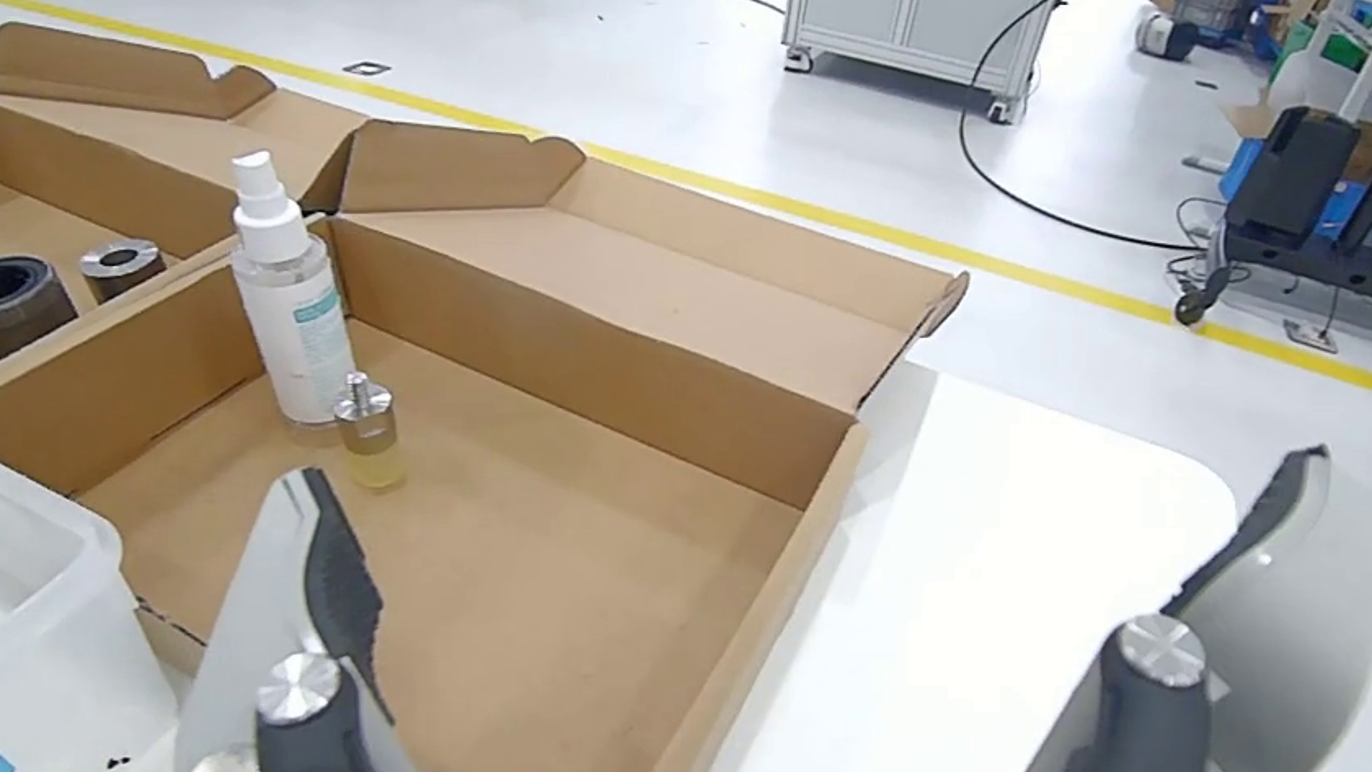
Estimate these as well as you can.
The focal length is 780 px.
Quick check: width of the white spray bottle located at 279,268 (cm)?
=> 4.0
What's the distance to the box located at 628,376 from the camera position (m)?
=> 0.407
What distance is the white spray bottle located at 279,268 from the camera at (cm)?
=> 34.2
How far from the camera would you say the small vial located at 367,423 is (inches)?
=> 14.0
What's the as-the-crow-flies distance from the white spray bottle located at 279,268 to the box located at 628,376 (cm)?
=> 16.4
